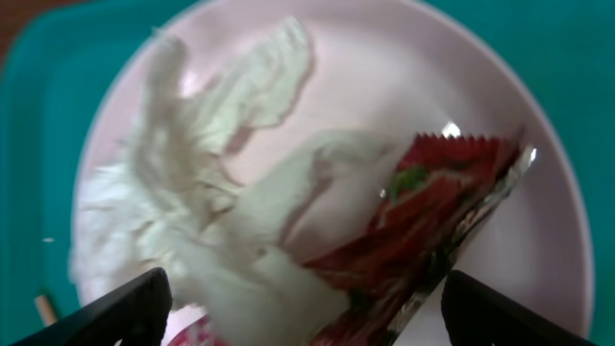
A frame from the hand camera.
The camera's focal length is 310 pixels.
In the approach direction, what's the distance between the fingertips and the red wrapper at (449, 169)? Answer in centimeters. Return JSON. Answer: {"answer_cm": 1.8}
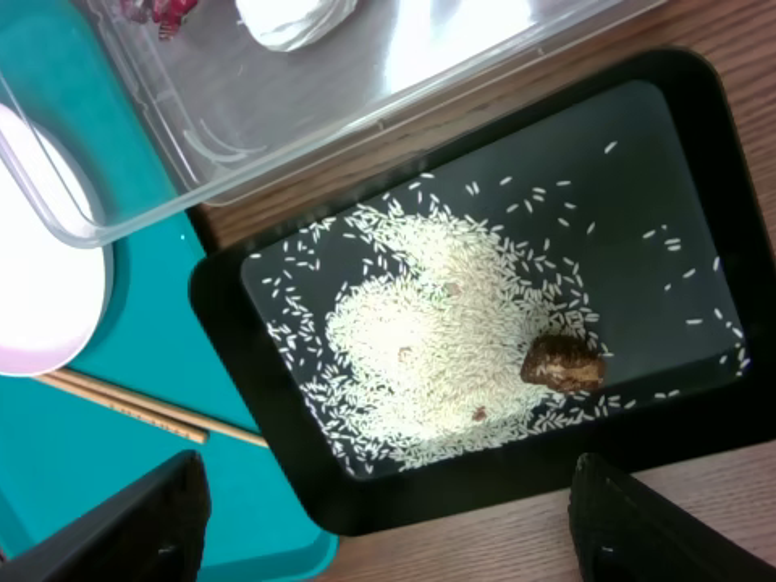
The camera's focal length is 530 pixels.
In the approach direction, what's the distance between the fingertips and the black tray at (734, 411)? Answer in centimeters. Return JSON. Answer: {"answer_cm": 14.6}
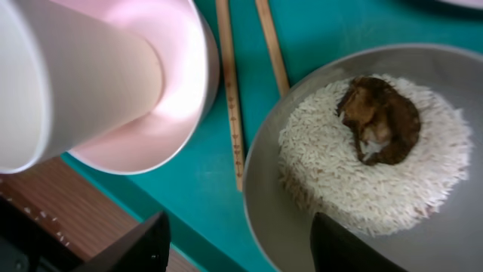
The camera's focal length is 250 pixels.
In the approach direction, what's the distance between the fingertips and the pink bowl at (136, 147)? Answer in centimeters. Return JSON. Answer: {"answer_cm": 6.7}
